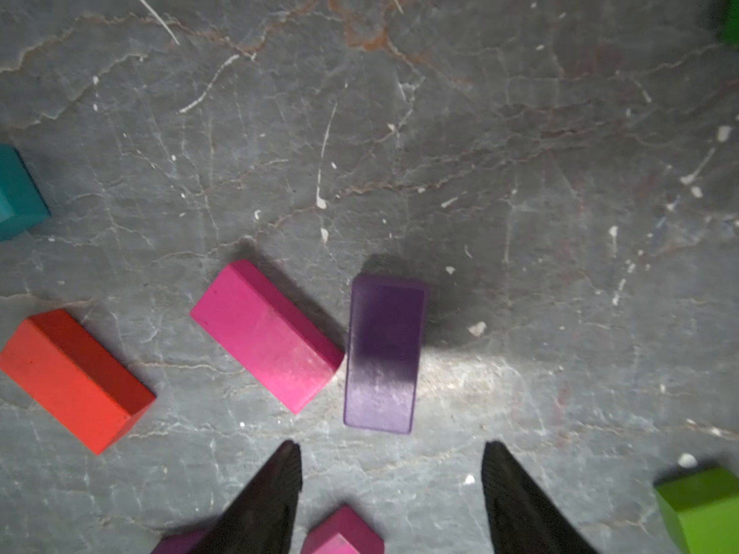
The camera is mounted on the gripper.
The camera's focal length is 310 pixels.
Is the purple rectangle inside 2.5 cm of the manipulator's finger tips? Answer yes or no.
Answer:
No.
